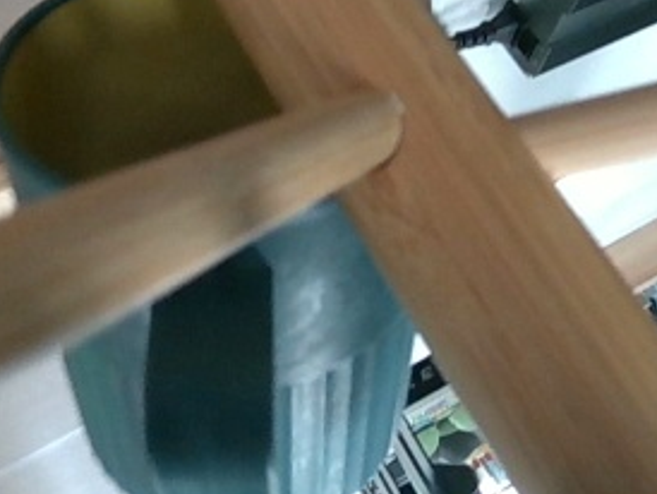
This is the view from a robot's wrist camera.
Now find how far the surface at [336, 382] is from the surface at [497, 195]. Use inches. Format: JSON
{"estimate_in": 2.5}

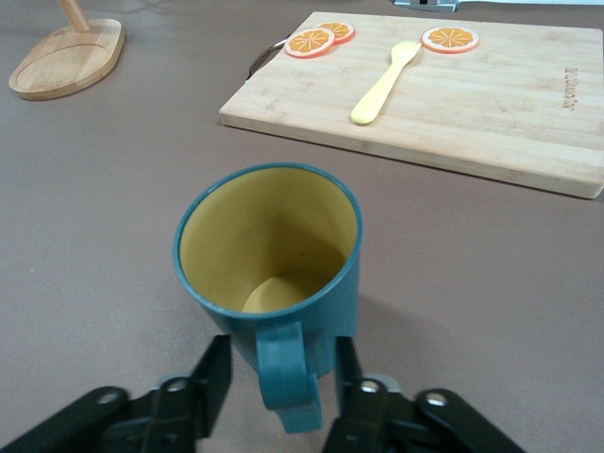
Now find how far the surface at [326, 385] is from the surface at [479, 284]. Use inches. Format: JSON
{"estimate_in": 4.5}

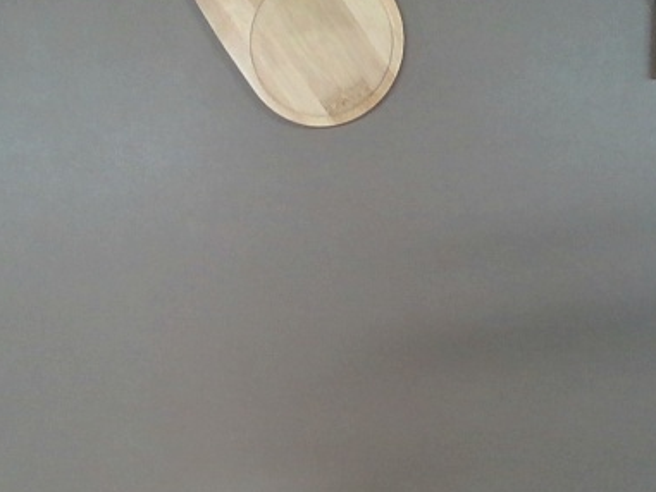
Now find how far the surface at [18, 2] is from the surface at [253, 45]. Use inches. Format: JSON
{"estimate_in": 8.0}

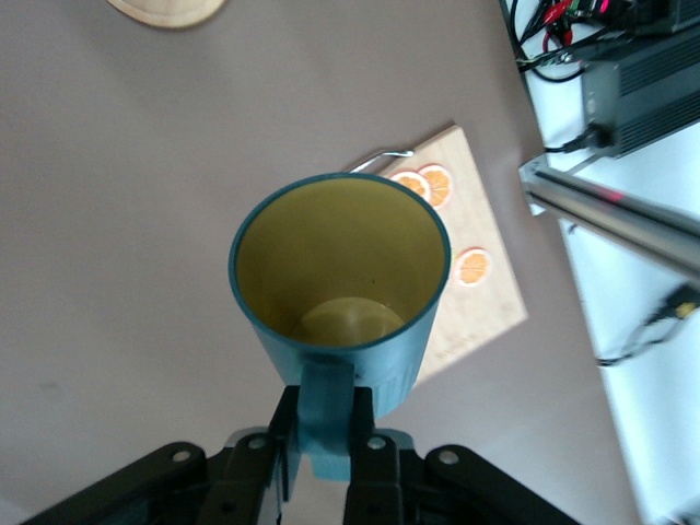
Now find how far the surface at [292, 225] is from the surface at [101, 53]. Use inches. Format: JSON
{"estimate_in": 13.2}

